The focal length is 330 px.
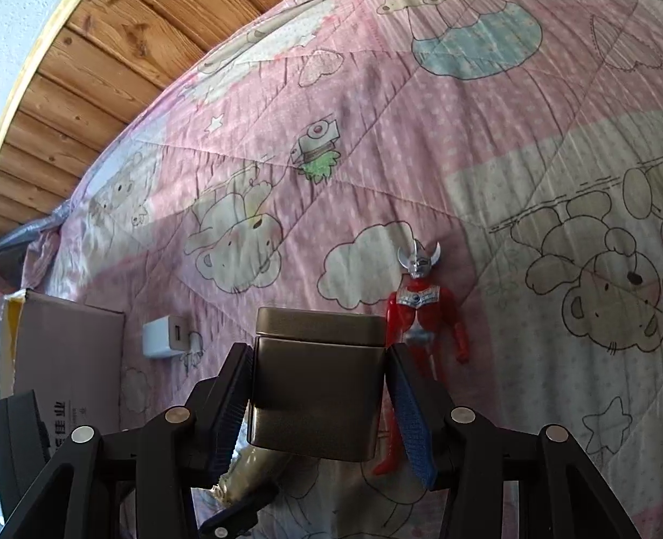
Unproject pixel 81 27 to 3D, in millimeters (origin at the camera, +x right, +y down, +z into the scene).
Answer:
(-305, -301, 236)

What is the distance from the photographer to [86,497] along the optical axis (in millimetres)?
42

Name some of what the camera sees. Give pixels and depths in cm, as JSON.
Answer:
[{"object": "gold tin", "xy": [317, 387], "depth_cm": 10.8}, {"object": "quilt", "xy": [510, 134], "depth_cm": 16.4}, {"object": "cardboard box", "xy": [67, 355], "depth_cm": 23.7}, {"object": "white charger plug", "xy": [166, 338], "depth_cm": 23.5}]

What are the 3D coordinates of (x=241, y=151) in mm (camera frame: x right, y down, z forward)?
(-79, -105, 276)

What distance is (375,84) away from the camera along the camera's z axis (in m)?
0.221

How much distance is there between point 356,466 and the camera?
158 millimetres

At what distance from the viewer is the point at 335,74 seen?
24.5 cm

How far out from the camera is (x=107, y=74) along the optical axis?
1.053 ft

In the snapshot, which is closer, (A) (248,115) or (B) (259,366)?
(B) (259,366)

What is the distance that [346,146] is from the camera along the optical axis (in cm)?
22.0

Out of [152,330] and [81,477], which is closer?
[81,477]

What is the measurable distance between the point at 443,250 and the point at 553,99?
4.93 inches

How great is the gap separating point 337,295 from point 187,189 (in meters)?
0.201

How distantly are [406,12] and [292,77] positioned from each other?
0.410ft

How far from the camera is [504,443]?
70 mm

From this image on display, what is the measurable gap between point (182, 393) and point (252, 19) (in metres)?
0.416

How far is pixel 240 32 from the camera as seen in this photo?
0.318 metres

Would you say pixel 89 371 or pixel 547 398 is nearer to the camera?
pixel 547 398
